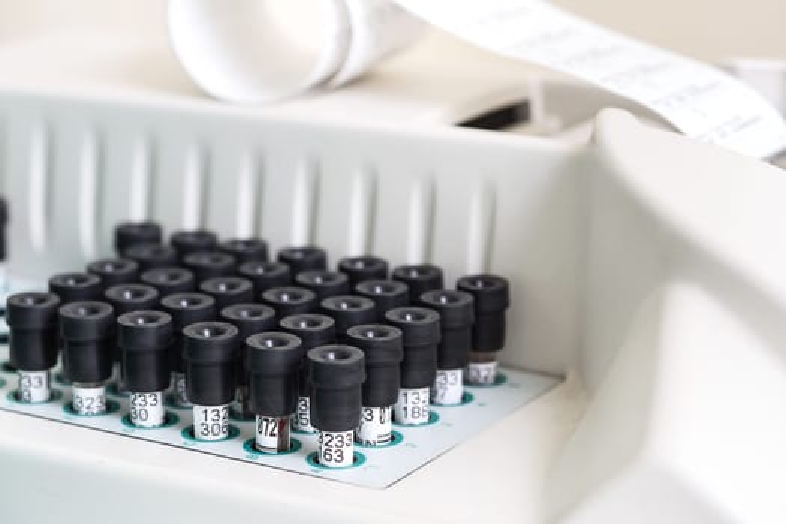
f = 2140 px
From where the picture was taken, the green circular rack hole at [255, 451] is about 0.54 metres away.
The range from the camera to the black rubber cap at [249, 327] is 0.56 metres.
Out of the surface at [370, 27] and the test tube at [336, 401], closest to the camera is the test tube at [336, 401].
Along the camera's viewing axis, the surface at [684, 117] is 0.61 metres out.
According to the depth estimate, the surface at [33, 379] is 0.57 metres from the camera.
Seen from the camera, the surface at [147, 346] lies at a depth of 0.55 metres.
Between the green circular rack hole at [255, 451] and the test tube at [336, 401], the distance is 0.03 metres.
